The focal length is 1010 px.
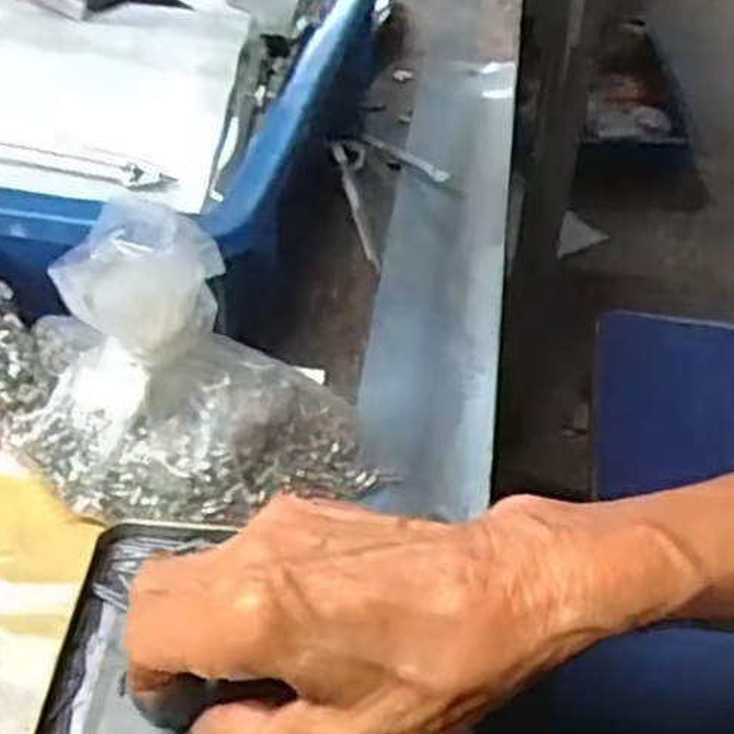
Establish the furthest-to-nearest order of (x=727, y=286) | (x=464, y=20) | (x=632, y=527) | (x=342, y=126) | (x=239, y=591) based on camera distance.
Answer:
1. (x=727, y=286)
2. (x=464, y=20)
3. (x=342, y=126)
4. (x=632, y=527)
5. (x=239, y=591)

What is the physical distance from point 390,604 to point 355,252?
24.6cm

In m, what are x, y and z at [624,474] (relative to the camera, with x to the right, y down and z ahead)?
(0.269, 0.113, 1.068)

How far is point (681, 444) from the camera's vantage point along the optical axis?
1091 millimetres

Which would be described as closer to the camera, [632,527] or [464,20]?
[632,527]

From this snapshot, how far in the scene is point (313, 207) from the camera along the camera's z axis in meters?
0.48

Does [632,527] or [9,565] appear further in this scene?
[9,565]

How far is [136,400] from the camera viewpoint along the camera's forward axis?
33.5 centimetres

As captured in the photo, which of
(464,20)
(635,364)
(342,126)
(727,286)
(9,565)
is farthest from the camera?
(727,286)

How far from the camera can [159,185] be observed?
369 mm

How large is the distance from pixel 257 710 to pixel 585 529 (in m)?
0.10

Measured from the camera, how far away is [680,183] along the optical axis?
63.93 inches

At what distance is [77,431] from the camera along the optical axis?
0.35m

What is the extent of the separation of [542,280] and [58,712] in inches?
44.61

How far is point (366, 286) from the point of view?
45.4 centimetres

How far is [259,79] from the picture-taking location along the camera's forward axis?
0.41m

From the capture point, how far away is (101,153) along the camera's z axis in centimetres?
37.4

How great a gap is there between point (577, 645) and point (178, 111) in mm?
247

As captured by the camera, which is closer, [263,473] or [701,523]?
[701,523]

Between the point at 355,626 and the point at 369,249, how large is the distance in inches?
9.96

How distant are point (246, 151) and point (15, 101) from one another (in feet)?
0.30

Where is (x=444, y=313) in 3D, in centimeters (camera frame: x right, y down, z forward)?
(3.3, -2.3, 42.6)

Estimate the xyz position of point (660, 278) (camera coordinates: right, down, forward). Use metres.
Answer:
(0.413, -0.125, 1.428)
